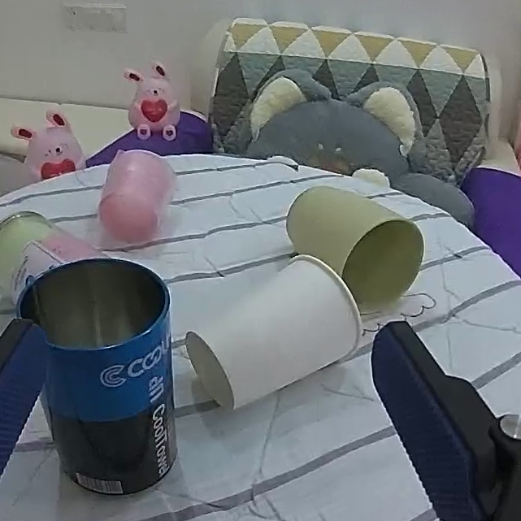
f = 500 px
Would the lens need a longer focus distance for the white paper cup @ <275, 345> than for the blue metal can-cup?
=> Yes.
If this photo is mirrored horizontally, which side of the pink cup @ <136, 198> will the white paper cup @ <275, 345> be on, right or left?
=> Left.
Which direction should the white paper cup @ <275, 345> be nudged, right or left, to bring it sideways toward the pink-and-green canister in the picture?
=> Left.
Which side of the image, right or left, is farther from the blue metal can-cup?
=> Right.
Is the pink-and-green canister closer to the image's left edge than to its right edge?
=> Yes.
